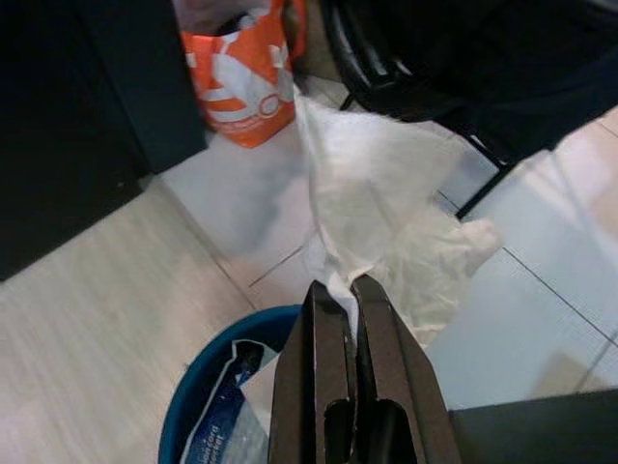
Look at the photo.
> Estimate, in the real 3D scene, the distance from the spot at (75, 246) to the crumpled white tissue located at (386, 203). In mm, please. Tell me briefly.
They're about 885 mm apart.
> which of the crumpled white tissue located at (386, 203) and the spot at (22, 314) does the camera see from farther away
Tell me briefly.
The more distant is the spot at (22, 314).
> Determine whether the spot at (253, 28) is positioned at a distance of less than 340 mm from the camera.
no
